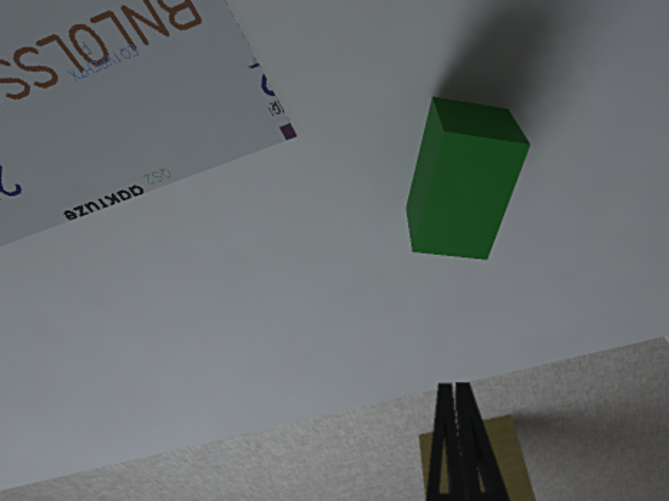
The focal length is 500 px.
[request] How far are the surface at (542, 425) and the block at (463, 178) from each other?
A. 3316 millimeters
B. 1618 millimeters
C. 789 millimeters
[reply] B. 1618 millimeters
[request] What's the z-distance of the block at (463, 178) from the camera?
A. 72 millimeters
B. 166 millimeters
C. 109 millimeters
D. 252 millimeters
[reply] B. 166 millimeters
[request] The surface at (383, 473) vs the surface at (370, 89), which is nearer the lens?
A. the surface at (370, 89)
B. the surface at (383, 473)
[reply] A. the surface at (370, 89)
